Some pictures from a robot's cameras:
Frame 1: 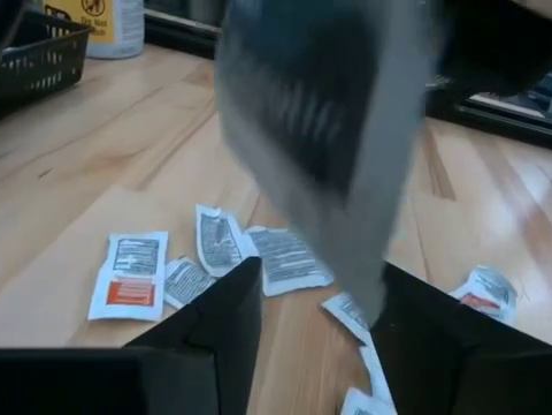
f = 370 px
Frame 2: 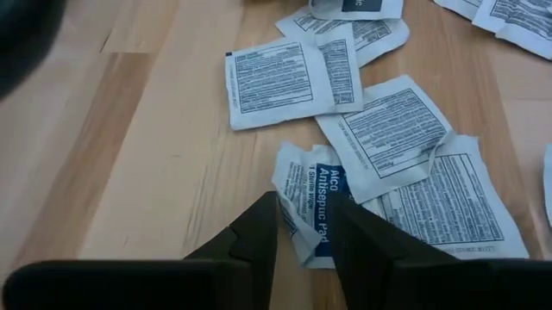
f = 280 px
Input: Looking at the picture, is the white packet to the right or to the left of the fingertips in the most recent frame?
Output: Right
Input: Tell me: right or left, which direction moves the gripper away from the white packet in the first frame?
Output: Right
